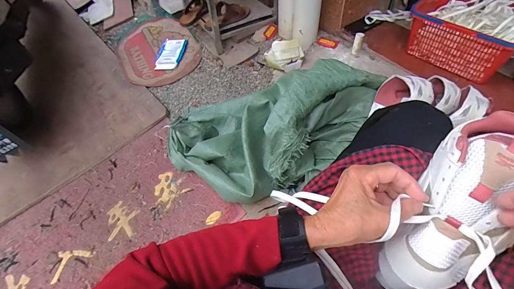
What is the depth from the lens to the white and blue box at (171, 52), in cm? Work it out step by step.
Edge pixels: (154, 69), (187, 40)
Real size across the line of sight: about 22.4 cm
Size in the image = sqrt((187 - 154)^2 + (69 - 40)^2) = 44 px
Focal length: about 270 px
Depth = focal length * real size / size in the image = 270 * 22.4 / 44 = 137.5 cm
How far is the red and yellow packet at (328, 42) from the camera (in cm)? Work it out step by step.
Edge pixels: (316, 40), (338, 45)
Real size across the line of sight: about 9.5 cm
Size in the image = sqrt((338 - 316)^2 + (45 - 40)^2) = 23 px
Depth = focal length * real size / size in the image = 270 * 9.5 / 23 = 111.5 cm
